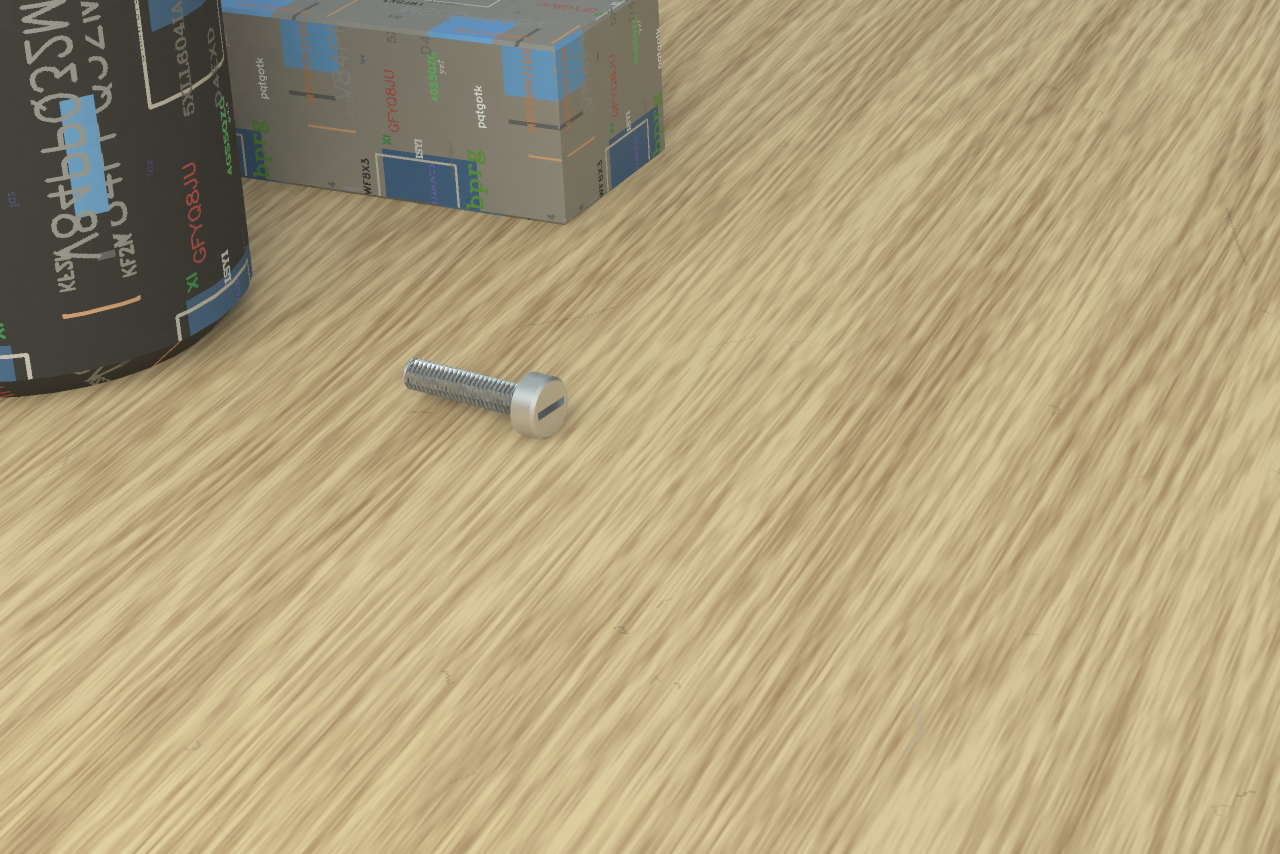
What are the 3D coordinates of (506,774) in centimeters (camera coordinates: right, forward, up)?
(-1.9, 41.4, -5.0)

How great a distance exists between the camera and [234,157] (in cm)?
55.3

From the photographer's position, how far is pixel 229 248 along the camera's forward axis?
551 millimetres

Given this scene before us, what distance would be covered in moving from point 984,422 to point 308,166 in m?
0.18

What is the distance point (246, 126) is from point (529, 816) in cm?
26.2

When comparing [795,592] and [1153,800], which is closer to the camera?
[1153,800]

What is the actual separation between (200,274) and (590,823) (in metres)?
0.18

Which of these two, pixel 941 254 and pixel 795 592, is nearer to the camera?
pixel 795 592

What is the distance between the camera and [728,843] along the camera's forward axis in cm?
39.6

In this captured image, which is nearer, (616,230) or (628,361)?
(628,361)

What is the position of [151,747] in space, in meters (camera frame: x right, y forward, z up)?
(-0.072, 0.426, -0.047)

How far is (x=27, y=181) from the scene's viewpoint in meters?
0.51

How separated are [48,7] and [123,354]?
6.8 centimetres

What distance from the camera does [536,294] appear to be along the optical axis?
0.57m

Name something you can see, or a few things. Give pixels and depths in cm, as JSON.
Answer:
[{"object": "bolt", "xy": [521, 401], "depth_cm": 50.5}]

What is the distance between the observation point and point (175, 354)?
0.55 metres

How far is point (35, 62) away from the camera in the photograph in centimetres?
50.6

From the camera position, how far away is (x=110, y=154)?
20.43 inches
